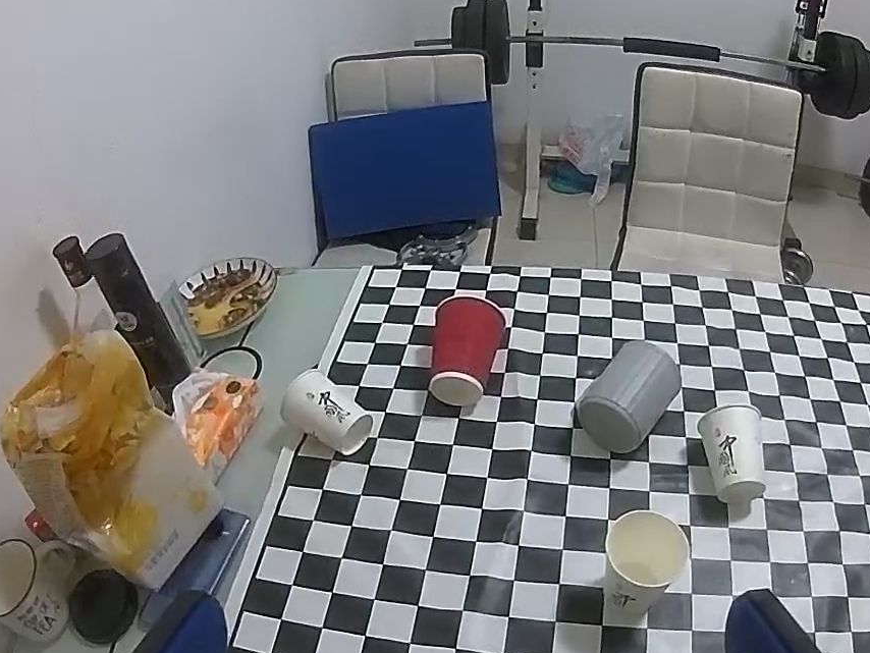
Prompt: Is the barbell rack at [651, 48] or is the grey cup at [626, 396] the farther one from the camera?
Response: Farther: the barbell rack

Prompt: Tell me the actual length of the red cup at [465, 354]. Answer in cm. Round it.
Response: About 13 centimetres, I think.

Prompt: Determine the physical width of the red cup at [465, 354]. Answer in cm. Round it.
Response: Close to 8 centimetres.

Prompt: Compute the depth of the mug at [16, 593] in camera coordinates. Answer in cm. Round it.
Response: The mug at [16, 593] sits about 53 centimetres away.

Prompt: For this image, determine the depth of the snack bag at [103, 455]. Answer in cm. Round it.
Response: 49 centimetres or so.

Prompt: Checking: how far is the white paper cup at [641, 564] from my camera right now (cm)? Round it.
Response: Depth: 51 centimetres.

